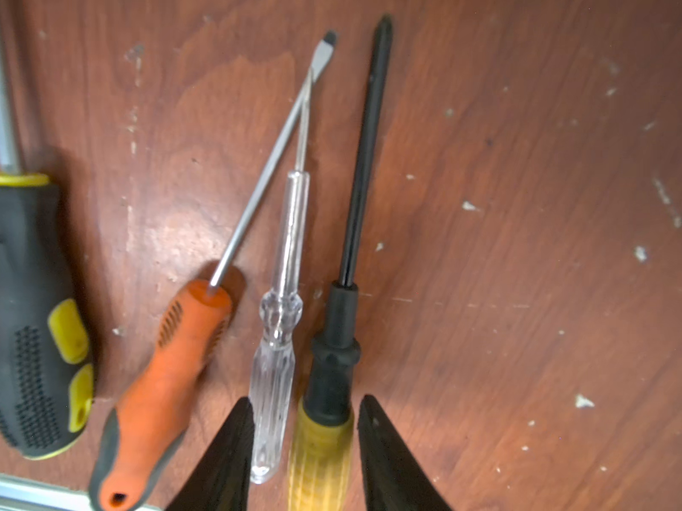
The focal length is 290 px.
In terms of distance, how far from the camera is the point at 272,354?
9.7cm

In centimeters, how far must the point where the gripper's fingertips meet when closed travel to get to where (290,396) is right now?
1.5

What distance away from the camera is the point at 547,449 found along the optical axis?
128 mm

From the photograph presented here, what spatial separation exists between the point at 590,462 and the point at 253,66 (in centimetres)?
18.7

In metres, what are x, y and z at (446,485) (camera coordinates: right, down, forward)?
(0.044, 0.092, 0.131)

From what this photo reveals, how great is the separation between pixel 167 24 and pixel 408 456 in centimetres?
11.5

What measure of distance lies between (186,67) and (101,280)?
0.067 m

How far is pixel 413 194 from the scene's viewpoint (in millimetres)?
87

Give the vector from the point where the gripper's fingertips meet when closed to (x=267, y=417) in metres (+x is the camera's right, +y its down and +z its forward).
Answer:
(-0.015, 0.007, 0.008)

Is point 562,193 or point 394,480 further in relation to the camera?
point 562,193

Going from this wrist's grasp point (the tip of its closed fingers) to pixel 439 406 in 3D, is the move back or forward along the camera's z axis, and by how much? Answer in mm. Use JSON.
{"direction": "forward", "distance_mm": 21}

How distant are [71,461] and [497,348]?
0.577 feet

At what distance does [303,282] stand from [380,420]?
0.143 ft

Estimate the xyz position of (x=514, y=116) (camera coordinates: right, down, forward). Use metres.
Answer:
(0.046, -0.035, 0.083)

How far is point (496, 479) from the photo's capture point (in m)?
0.132

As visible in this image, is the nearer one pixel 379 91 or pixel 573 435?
pixel 379 91

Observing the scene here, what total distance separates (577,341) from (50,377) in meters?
0.171

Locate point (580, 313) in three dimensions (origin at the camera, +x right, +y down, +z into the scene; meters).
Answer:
(0.079, 0.018, 0.107)

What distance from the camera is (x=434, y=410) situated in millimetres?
116

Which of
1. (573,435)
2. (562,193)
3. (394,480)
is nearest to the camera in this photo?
(394,480)

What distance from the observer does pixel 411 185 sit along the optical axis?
0.086 metres

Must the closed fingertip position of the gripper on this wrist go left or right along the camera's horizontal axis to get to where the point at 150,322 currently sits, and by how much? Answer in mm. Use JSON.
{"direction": "left", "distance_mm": 53}

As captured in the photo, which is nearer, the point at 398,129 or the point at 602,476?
the point at 398,129

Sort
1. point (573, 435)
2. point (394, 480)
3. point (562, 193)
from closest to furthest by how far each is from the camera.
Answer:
point (394, 480) → point (562, 193) → point (573, 435)

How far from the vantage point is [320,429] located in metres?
0.094

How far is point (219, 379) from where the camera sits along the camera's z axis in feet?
0.334

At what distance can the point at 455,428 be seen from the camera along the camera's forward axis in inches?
4.73
